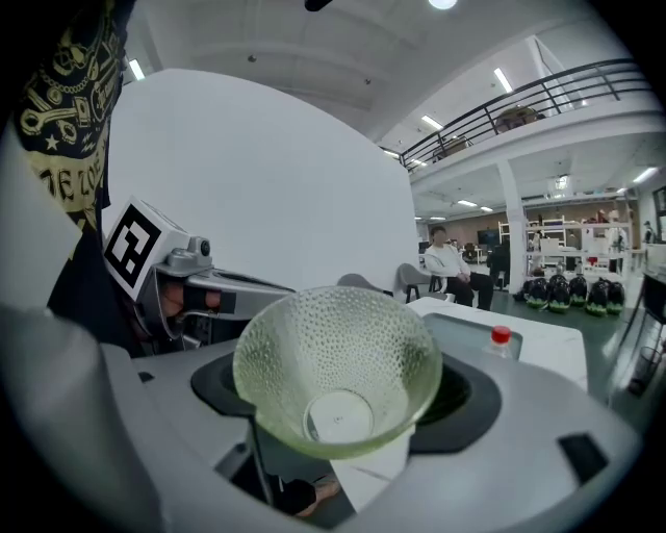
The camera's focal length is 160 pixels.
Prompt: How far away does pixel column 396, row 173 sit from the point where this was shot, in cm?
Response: 174.7 cm

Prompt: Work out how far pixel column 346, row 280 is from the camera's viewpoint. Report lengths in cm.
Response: 145.5 cm

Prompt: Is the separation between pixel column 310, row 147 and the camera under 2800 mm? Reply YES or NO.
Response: YES

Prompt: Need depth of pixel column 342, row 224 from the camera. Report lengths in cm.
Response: 143.9 cm

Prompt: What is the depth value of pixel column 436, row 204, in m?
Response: 5.000 m

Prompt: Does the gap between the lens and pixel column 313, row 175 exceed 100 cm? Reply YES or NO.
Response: YES

